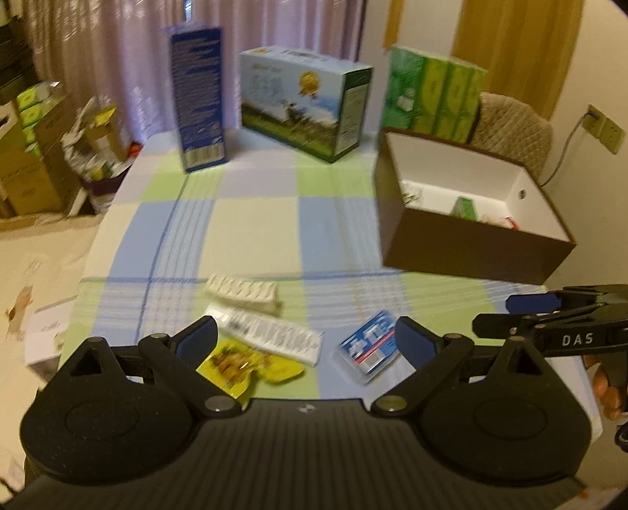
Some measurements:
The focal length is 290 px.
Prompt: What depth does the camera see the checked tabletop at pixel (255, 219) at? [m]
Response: approximately 0.473 meters

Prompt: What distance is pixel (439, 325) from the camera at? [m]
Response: approximately 0.365 meters

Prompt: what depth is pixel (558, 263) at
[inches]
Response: approximately 14.6 inches

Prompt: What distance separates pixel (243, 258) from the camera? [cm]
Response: approximately 41.7 centimeters

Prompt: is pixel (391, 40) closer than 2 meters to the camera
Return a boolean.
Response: true

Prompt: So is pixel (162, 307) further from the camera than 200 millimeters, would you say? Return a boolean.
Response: true

